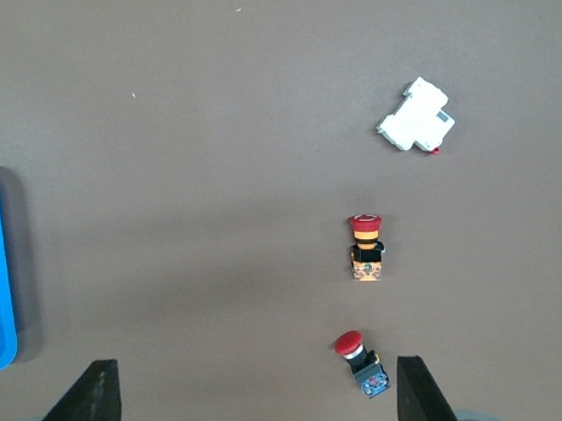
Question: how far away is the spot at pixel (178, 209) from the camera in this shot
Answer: around 60.3 cm

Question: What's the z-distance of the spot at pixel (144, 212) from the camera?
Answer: around 60.6 cm

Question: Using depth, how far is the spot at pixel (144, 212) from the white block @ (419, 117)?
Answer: around 35.8 cm

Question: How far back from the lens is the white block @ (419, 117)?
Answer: around 53.3 cm

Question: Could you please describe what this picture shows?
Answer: The picture shows a grey surface holding a white device and two small items with red round tops, with part of a blue object at the left edge and two dark gripper fingers at the bottom.

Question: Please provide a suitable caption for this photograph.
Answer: Several small objects rest on a plain grey surface beneath a robotic gripper.

